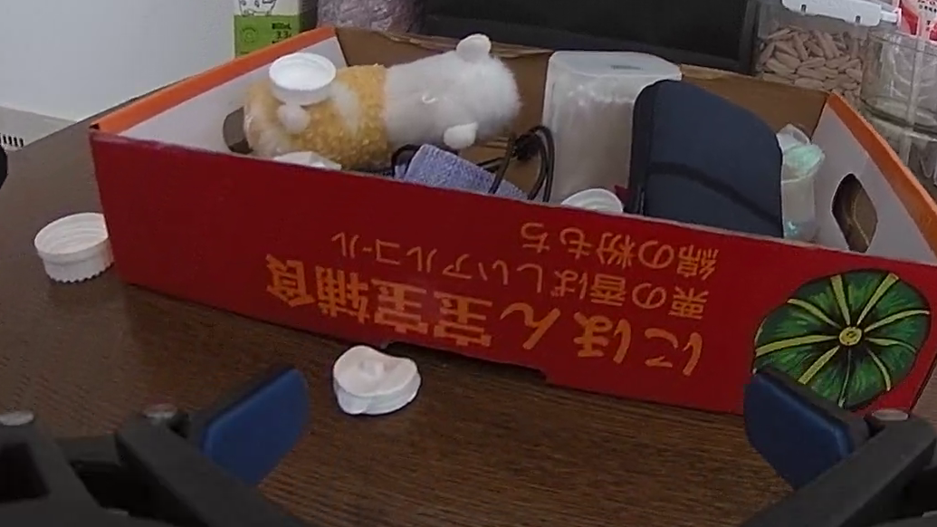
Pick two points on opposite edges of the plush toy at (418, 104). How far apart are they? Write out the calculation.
Real size ≈ 13.0 cm
Endpoints: (248, 141), (515, 83)
Apparent size = √((515 − 248)² + (141 − 83)²) = 273 px
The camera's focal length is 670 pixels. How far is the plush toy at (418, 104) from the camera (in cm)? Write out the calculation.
Depth = focal length × real size / apparent size = 670 × 13.0 / 273 = 31.9 cm
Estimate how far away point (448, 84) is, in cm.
31.5
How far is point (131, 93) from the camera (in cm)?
82.4
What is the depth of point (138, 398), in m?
0.198
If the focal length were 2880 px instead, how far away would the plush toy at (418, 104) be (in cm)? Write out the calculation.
Depth = focal length × real size / apparent size = 2880 × 13.0 / 273 = 137.1 cm
